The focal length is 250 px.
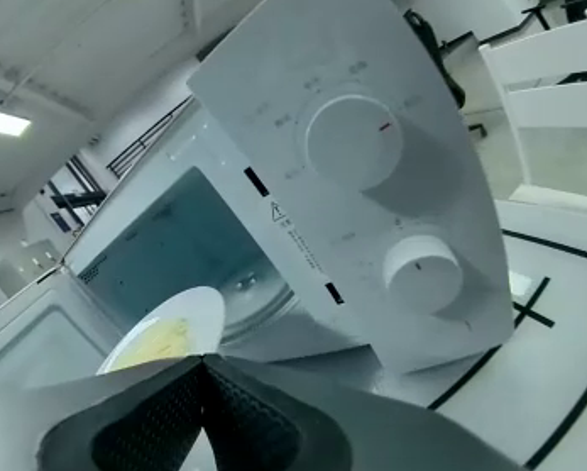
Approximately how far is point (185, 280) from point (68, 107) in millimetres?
2885

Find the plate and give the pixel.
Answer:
[161,329]

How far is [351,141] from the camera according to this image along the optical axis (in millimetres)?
102

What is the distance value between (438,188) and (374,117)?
45 millimetres

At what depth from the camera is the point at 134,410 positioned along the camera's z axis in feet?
0.179

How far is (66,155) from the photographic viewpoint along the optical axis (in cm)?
227.2

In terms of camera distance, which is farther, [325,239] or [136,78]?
[136,78]

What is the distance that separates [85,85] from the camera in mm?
1887

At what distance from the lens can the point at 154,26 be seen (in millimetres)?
2010

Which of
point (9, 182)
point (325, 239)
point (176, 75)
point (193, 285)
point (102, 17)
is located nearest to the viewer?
point (325, 239)

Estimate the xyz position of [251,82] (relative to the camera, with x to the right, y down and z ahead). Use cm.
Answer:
(-1.5, -6.8, 10.3)

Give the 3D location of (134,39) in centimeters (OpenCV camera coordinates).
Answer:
(-151.5, -213.3, 194.6)

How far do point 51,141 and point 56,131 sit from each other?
16.5 cm

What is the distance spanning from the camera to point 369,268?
14.6cm

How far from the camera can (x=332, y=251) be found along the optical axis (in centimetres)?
14.5

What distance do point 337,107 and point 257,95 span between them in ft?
0.118

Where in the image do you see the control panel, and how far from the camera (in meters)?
[371, 192], 0.123 meters

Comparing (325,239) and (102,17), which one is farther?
(102,17)

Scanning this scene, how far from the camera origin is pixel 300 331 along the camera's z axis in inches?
9.55
